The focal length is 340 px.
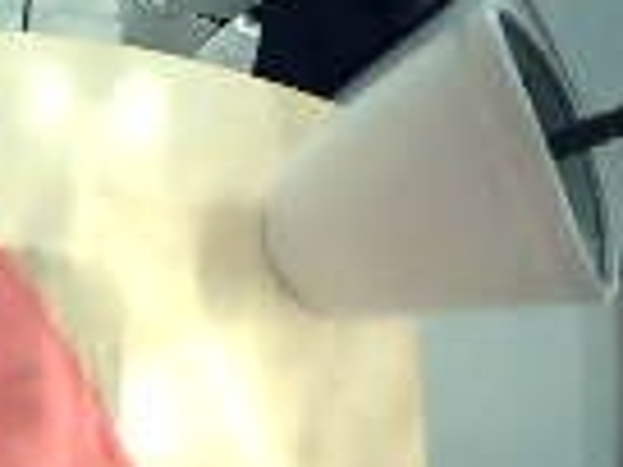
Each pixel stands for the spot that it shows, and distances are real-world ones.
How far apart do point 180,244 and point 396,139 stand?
0.166 meters

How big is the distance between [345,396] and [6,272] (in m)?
0.281

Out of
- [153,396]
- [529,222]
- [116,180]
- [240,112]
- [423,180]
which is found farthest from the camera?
[240,112]

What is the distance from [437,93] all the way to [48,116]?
0.255m

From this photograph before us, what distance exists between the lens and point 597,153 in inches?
22.16

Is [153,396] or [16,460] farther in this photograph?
[153,396]

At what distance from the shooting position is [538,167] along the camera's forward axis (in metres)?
0.116

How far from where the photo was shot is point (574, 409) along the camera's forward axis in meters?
0.532

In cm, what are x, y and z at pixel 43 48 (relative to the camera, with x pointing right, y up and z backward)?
(-21.1, 15.7, -21.3)

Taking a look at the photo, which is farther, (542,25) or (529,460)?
(542,25)

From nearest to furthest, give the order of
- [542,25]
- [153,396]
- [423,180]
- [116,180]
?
[423,180] → [153,396] → [116,180] → [542,25]

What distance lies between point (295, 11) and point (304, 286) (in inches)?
35.77

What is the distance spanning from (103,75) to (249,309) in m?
0.223

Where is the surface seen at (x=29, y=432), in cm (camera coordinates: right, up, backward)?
(-16.6, -11.2, -14.1)

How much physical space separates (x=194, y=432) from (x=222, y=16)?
114.2cm

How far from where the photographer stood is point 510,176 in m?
0.125

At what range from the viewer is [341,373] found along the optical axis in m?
0.292

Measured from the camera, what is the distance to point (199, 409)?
215mm

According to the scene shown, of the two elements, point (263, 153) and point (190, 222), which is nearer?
point (190, 222)

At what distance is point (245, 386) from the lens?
23.9 cm

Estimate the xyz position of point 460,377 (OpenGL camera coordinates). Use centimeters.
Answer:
(36.5, -34.0, -74.7)

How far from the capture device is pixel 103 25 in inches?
39.23

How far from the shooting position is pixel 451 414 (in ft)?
2.446
